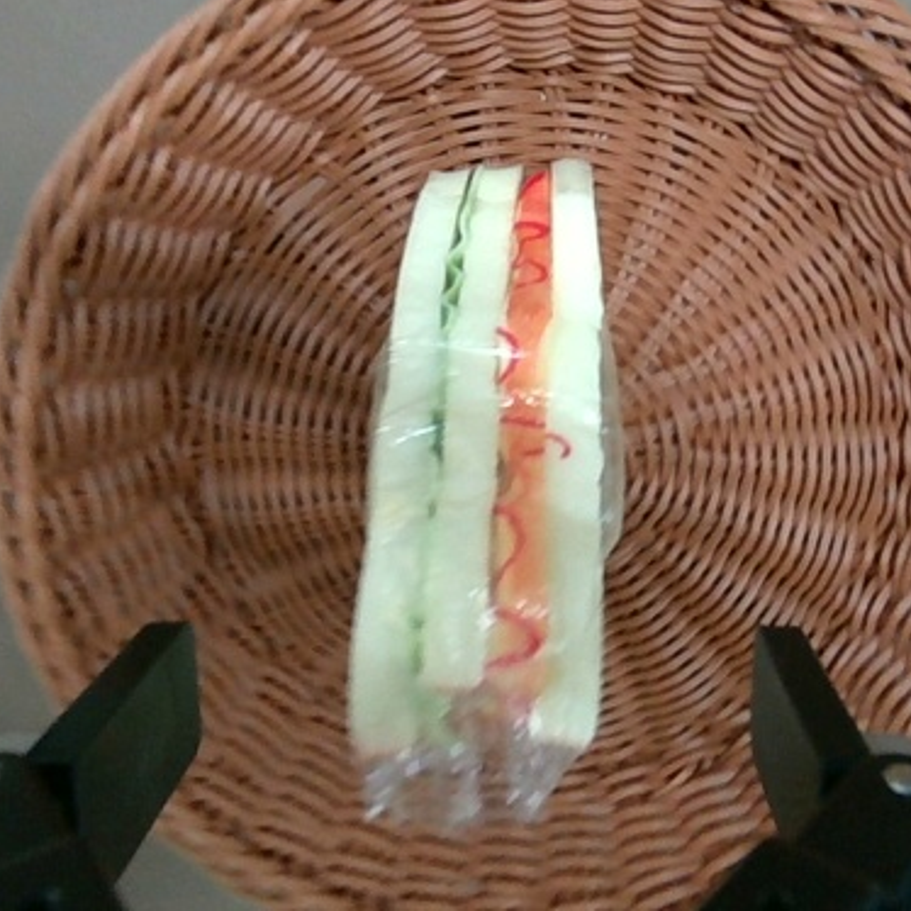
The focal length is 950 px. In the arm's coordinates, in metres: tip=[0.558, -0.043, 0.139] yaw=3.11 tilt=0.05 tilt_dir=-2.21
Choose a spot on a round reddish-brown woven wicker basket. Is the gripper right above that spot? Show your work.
Round reddish-brown woven wicker basket: pixel (863, 351)
Where the gripper would land: (485, 600)
Gap right in the image ≈ 0.110 m
Gap up in the image ≈ 0.031 m
Image right, in the arm's axes = (cos(yaw), sin(yaw)) = (cos(3.11), sin(3.11)) = (-1.000, 0.032)
Image up, in the arm's axes = (-sin(yaw), cos(yaw)) = (-0.032, -1.000)
Move = gap right × image right + gap up × image up = 0.110 × (-1.000, 0.032) + 0.031 × (-0.032, -1.000) = (-0.111, -0.027) m
New position = tip + move = (0.558, -0.043) + (-0.111, -0.027) = (0.447, -0.070) m
Length of the move = √((-0.111)² + (-0.027)²) = 0.114 m
Lined up (within 0.02 m)? 0.114 ≥ 0.02, so no
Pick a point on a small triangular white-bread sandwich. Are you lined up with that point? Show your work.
Small triangular white-bread sandwich: pixel (490, 485)
Where the gripper would land: (485, 600)
Gap right in the image ≈ 0.001 m
Gap up in the image ≈ 0.017 m
Image right, in the arm's axes = (cos(yaw), sin(yaw)) = (cos(3.11), sin(3.11)) = (-1.000, 0.032)
Image up, in the arm's axes = (-sin(yaw), cos(yaw)) = (-0.032, -1.000)
Move = gap right × image right + gap up × image up = 0.001 × (-1.000, 0.032) + 0.017 × (-0.032, -1.000) = (-0.002, -0.017) m
New position = tip + move = (0.558, -0.043) + (-0.002, -0.017) = (0.556, -0.060) m
Length of the move = √((-0.002)² + (-0.017)²) = 0.017 m
Lined up (within 0.02 m)? 0.017 < 0.02, so yes
